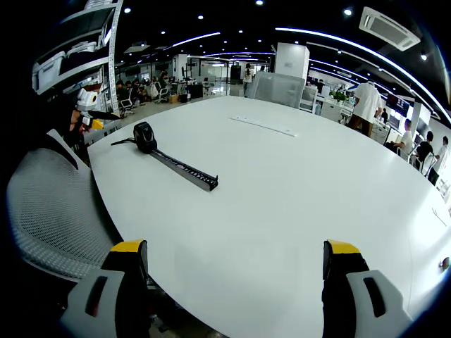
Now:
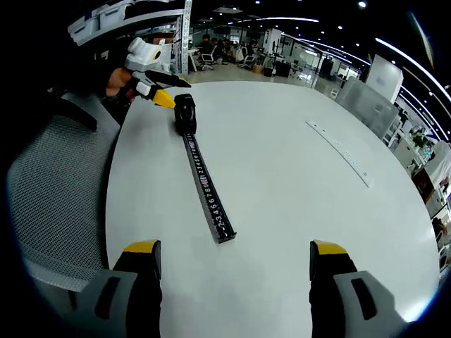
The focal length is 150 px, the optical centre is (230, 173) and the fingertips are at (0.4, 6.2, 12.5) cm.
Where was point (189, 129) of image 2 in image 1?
[152, 147]
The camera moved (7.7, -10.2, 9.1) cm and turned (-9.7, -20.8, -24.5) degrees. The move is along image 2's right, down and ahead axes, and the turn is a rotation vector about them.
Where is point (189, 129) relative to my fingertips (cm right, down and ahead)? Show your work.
Match in image 1: (152, 147)
Lens distortion: too large to triangulate
Estimated depth ~ 31.7 cm
Right of the camera ~ -9.2 cm
Down from the camera ~ -9.7 cm
From the fingertips = (right, down, depth) - fingertips = (-9.2, -9.7, 31.7) - (0.4, 6.2, 12.5) = (-9.6, -15.9, 19.2) cm
Between the fingers? no
